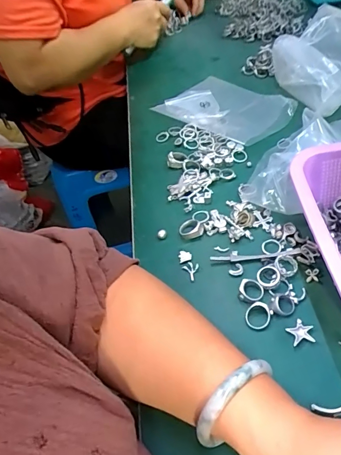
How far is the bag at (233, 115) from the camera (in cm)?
57.7
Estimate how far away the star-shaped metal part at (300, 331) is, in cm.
32.5
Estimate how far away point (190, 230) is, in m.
0.412
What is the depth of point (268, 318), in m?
0.333
